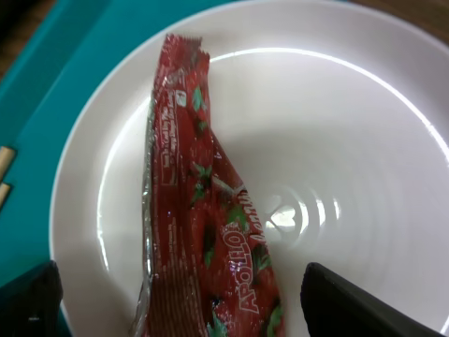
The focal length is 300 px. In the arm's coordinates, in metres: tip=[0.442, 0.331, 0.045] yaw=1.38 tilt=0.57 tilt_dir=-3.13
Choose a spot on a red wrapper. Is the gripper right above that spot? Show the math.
Red wrapper: pixel (210, 296)
Where the gripper would land: (186, 267)
Error right in the image ~ 0.009 m
Error up in the image ~ -0.010 m
Image right, in the arm's axes = (cos(yaw), sin(yaw)) = (cos(1.38), sin(1.38)) = (0.190, 0.982)
Image up, in the arm's axes = (-sin(yaw), cos(yaw)) = (-0.982, 0.190)
Move = error right * image right + error up * image up = 0.009 * (0.190, 0.982) + (-0.010) * (-0.982, 0.190) = (0.012, 0.007) m
New position = tip + move = (0.442, 0.331) + (0.012, 0.007) = (0.454, 0.338) m
Length of the move = sqrt(0.012**2 + 0.007**2) = 0.014 m
Lined up (within 0.02 m)? 0.014 < 0.02, so yes
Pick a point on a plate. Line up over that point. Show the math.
Plate: pixel (347, 96)
Where the gripper would land: (186, 267)
Error right in the image ~ 0.069 m
Error up in the image ~ 0.071 m
Image right, in the arm's axes = (cos(yaw), sin(yaw)) = (cos(1.38), sin(1.38)) = (0.190, 0.982)
Image up, in the arm's axes = (-sin(yaw), cos(yaw)) = (-0.982, 0.190)
Move = error right * image right + error up * image up = 0.069 * (0.190, 0.982) + 0.071 * (-0.982, 0.190) = (-0.057, 0.081) m
New position = tip + move = (0.442, 0.331) + (-0.057, 0.081) = (0.385, 0.412) m
Length of the move = sqrt((-0.057)**2 + 0.081**2) = 0.099 m
Lined up before moving (within 0.02 m)? 0.099 >= 0.02, so no
